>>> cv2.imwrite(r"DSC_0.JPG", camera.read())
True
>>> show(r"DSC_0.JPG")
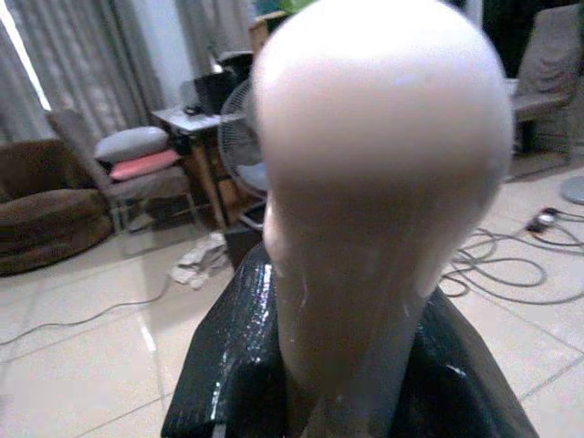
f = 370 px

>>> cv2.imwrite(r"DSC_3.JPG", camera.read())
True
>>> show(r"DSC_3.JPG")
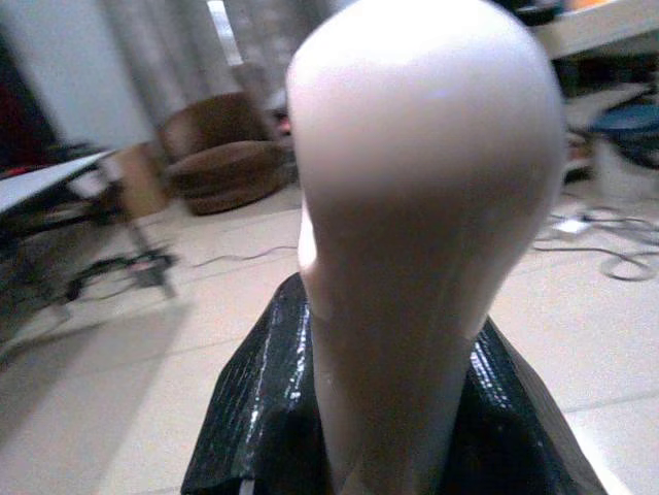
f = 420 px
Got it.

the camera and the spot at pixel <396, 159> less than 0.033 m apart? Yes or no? no
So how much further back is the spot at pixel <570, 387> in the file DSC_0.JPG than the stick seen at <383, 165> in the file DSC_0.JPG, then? 0.830 m.
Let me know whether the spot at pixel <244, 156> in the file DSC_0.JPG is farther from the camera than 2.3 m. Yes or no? no
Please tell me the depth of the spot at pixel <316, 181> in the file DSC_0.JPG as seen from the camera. Roughly 0.054 m from the viewpoint.
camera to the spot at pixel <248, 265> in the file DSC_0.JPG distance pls It's 0.071 m away.
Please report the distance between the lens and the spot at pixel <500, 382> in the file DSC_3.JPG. 0.059 m.
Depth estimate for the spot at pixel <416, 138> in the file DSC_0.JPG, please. Roughly 0.052 m from the viewpoint.
